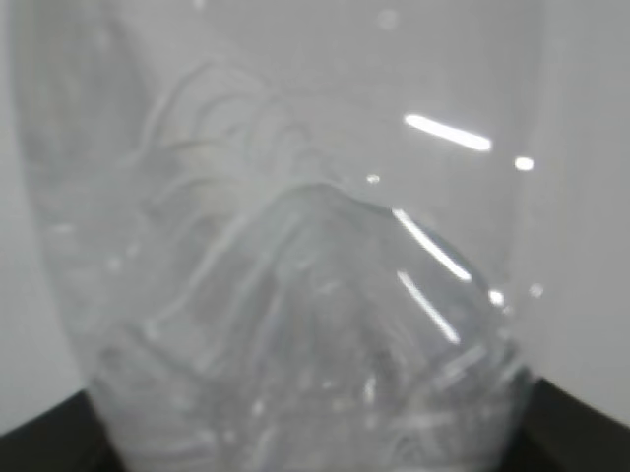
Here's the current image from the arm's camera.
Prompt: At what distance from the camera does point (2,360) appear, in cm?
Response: approx. 26.8 cm

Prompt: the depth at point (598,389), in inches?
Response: approx. 13.6 in

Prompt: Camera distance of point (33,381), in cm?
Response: approx. 28.2 cm

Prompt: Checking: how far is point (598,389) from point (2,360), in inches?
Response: approx. 15.1 in

